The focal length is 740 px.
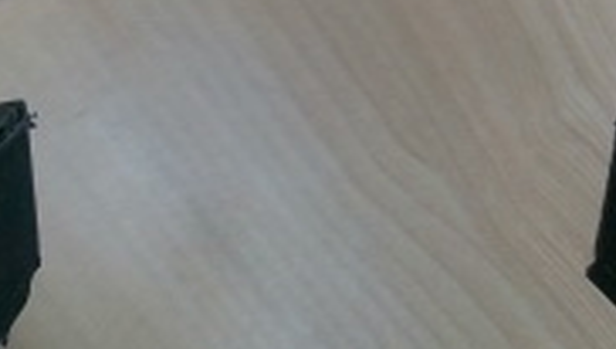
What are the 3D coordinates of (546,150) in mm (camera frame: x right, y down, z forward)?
(76, -8, 243)

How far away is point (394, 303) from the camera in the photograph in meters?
0.214

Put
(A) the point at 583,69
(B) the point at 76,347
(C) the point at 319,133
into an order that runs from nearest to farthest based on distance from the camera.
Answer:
1. (B) the point at 76,347
2. (C) the point at 319,133
3. (A) the point at 583,69

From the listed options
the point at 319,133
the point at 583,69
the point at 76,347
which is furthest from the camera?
the point at 583,69

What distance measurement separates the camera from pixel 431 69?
229 millimetres

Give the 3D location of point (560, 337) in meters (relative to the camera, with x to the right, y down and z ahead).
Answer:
(0.075, 0.048, 0.235)

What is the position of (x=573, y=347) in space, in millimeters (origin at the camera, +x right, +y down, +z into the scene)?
(80, 52, 237)

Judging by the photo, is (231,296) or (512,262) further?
(512,262)

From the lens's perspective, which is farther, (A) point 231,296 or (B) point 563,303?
(B) point 563,303

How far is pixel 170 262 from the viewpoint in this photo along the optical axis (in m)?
0.190

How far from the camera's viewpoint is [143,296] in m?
0.186

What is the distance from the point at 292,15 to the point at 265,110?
0.099 ft

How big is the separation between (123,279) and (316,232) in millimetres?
54

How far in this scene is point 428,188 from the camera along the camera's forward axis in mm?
224

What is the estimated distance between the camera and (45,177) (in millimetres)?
180

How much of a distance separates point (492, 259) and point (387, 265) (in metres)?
0.036

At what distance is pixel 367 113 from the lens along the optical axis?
218mm

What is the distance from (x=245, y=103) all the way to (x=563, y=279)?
115 mm

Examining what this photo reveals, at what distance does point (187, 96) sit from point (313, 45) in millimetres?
41

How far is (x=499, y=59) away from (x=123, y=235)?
0.132 m

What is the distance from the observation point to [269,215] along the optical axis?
7.96 inches

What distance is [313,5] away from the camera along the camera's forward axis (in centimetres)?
21.5
